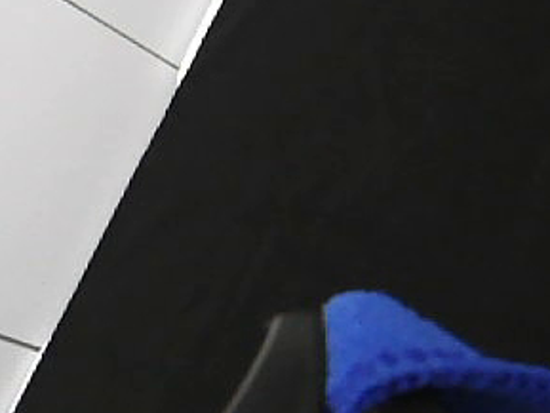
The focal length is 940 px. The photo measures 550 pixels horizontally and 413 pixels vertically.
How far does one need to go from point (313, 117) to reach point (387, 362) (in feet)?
2.68

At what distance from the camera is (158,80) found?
1104 millimetres

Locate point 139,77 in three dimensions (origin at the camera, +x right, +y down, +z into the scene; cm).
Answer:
(-15.6, -15.0, 109.0)

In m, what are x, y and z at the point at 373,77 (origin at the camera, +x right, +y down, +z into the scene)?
(0.093, -0.121, 0.870)

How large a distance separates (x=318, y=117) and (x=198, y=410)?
293 mm

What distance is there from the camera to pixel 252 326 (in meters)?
0.86

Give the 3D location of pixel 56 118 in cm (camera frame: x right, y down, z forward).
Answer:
(-23.8, -9.6, 103.5)

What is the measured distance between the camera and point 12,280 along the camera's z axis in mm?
1035

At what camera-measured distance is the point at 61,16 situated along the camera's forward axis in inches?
40.19

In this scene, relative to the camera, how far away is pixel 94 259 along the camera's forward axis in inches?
43.15

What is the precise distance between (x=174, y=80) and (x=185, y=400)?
1.285 feet

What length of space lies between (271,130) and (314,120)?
65 mm

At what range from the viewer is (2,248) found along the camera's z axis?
1023 millimetres

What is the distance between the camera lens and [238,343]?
86.2 centimetres

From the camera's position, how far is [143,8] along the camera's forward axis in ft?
3.54

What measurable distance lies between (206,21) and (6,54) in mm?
242

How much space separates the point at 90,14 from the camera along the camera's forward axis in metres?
1.03
